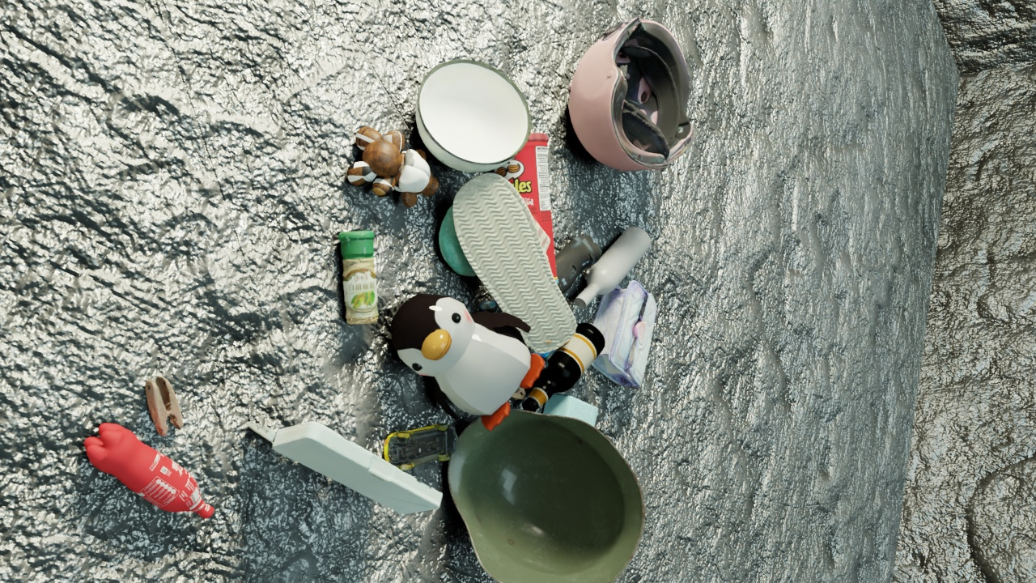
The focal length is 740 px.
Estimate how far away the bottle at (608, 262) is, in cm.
124.2
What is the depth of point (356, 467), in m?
0.795
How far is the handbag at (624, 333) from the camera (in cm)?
126.9
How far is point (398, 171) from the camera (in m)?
0.892
